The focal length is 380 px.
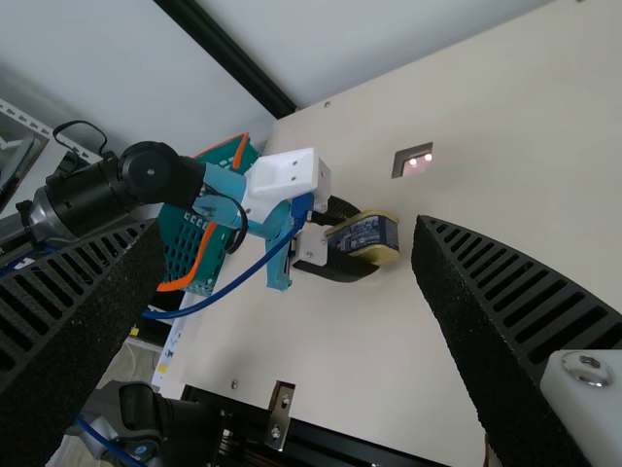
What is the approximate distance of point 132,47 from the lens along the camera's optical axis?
86.1 centimetres

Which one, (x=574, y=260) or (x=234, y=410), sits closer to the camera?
(x=574, y=260)

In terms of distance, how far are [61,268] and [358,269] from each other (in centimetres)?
39.0

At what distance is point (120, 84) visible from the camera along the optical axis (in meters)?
0.994

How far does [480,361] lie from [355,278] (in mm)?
388

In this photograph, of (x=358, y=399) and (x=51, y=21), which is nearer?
(x=358, y=399)

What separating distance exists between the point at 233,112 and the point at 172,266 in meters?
0.420

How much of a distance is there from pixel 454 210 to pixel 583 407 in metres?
0.447

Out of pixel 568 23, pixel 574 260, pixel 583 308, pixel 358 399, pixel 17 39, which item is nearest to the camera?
pixel 583 308

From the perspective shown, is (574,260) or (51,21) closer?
(574,260)

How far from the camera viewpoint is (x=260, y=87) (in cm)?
81.6

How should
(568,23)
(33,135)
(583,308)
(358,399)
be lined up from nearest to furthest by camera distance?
(583,308) < (358,399) < (568,23) < (33,135)

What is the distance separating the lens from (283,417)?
0.498 m

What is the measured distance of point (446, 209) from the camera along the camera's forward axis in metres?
0.484

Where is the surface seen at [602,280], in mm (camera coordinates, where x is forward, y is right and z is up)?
(343, 264, -43)

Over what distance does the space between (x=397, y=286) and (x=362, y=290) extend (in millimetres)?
53

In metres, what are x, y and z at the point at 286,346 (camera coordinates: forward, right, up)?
(0.550, -0.037, -0.164)

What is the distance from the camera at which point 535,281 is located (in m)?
0.082

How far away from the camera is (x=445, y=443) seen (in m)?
0.363

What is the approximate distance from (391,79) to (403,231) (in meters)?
0.327

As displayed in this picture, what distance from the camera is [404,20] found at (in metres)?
0.648

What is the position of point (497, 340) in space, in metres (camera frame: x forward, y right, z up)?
(0.074, 0.036, -0.021)

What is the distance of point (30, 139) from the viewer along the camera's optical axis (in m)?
1.090
